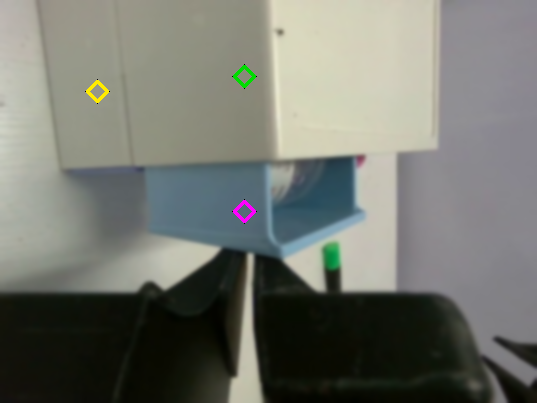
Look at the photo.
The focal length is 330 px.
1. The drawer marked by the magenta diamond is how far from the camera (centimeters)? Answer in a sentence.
It's roughly 11 centimeters from the lens.
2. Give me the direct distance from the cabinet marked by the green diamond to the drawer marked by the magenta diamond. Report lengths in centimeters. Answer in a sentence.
The distance is about 4 centimeters.
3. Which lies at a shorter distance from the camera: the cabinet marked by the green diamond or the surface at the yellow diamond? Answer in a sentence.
The cabinet marked by the green diamond is closer.
